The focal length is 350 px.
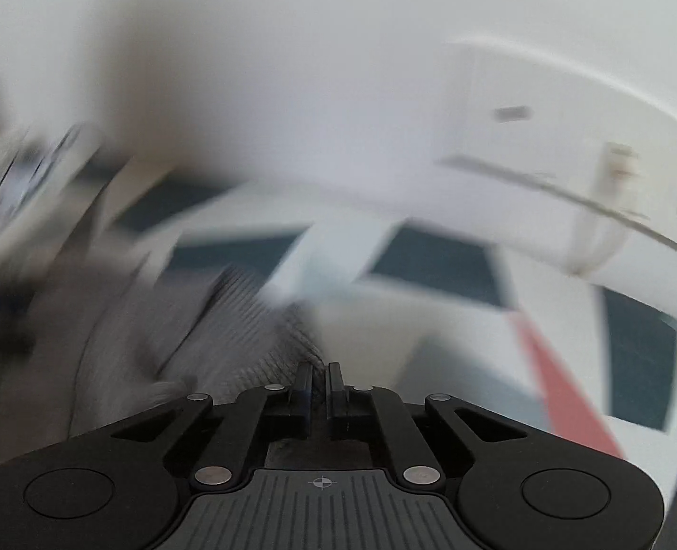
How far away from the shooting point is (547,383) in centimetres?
19.9

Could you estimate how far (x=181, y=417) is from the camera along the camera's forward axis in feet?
0.24

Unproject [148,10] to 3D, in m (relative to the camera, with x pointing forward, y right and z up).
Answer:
(0.260, -0.194, 0.285)

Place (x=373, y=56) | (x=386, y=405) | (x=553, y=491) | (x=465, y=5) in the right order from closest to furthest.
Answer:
(x=553, y=491)
(x=386, y=405)
(x=465, y=5)
(x=373, y=56)

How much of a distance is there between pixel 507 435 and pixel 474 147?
0.793ft

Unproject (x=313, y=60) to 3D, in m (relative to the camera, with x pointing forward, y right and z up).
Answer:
(0.259, -0.018, 0.179)

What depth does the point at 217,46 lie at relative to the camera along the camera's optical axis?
0.903 feet

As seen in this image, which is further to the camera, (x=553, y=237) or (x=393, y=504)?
(x=553, y=237)

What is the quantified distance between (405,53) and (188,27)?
0.705ft

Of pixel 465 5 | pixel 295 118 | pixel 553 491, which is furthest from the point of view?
pixel 295 118

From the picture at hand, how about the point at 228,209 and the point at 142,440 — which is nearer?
the point at 142,440

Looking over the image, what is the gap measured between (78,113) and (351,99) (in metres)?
0.46

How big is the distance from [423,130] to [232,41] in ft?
0.63

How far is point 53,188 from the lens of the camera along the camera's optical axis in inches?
15.65

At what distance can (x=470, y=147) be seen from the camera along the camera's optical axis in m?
0.26

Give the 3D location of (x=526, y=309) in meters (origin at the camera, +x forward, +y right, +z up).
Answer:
(0.241, 0.142, -0.025)

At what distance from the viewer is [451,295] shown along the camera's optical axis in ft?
0.84

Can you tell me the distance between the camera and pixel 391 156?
29.7cm

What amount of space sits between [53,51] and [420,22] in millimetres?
543

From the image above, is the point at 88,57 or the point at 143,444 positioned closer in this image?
the point at 143,444

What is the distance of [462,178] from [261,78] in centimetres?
20.1

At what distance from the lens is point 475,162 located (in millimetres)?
264

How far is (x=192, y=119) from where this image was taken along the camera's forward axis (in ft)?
1.15
